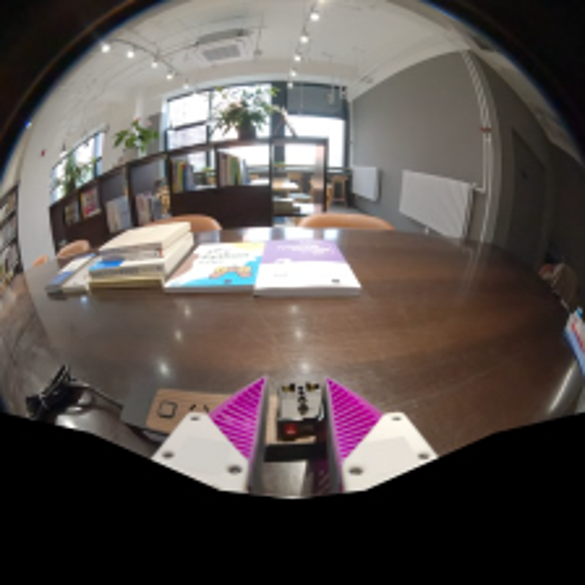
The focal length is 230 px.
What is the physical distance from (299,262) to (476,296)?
1.471ft

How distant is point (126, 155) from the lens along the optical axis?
1.33 metres

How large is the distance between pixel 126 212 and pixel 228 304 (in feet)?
6.41

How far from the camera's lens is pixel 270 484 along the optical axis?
0.481 feet

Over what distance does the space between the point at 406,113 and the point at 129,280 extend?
414.3cm

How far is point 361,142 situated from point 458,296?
5505 millimetres

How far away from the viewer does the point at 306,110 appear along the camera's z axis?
4687 millimetres

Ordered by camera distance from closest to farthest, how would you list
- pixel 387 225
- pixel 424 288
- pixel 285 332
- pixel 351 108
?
pixel 285 332
pixel 424 288
pixel 387 225
pixel 351 108

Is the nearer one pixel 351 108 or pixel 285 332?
pixel 285 332

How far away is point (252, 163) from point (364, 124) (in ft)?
9.66

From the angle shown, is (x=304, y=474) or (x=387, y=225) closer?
(x=304, y=474)

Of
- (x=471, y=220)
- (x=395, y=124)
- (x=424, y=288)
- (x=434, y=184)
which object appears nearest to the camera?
(x=424, y=288)

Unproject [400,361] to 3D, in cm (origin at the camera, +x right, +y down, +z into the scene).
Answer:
(14.7, 9.5, 27.6)

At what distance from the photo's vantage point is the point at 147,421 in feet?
0.52

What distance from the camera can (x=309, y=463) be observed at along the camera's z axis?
0.547ft

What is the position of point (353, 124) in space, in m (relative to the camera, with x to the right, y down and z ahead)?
(1.581, -4.353, 4.576)

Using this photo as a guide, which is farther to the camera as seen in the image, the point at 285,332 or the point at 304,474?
the point at 285,332

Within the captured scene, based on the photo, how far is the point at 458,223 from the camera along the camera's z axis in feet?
6.56

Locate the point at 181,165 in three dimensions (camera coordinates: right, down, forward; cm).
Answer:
(-84.6, -95.7, 138.9)

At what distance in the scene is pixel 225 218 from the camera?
61.87 inches

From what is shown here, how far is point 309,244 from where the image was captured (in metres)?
0.61

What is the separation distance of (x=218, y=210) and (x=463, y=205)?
2468 millimetres

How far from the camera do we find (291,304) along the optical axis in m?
0.39
